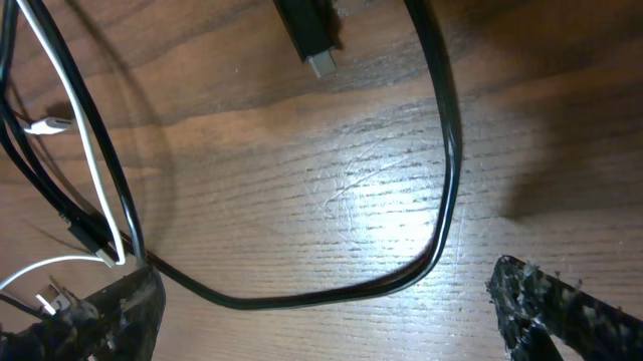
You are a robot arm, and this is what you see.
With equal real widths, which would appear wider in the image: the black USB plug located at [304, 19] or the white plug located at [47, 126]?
the black USB plug
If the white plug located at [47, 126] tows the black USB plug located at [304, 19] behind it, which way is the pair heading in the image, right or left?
left
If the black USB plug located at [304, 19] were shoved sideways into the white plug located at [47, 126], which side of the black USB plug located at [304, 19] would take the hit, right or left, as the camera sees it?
left
